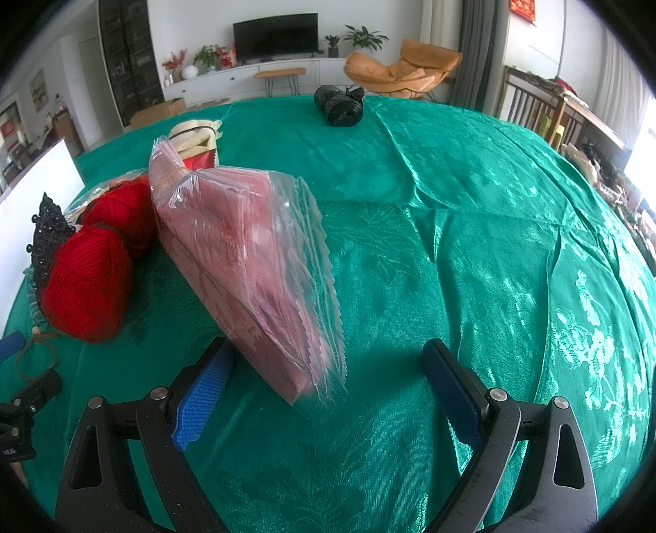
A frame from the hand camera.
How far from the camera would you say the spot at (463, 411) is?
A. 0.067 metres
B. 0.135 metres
A
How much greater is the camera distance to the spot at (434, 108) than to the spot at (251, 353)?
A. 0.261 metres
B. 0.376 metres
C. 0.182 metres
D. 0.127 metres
A
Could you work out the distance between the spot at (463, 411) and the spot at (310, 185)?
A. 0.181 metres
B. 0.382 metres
A
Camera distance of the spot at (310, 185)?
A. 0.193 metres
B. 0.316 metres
A
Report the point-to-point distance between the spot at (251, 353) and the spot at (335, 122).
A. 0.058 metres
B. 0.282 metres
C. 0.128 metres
B
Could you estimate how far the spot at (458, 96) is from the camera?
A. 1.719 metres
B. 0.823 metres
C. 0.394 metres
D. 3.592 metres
A
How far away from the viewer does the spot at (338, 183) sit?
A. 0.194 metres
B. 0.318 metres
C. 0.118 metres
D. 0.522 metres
A
